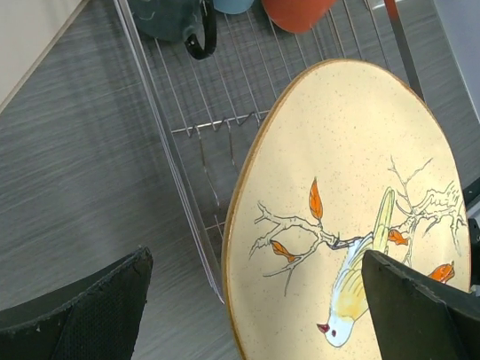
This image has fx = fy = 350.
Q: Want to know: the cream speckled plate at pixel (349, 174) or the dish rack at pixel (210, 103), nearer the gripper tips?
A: the cream speckled plate
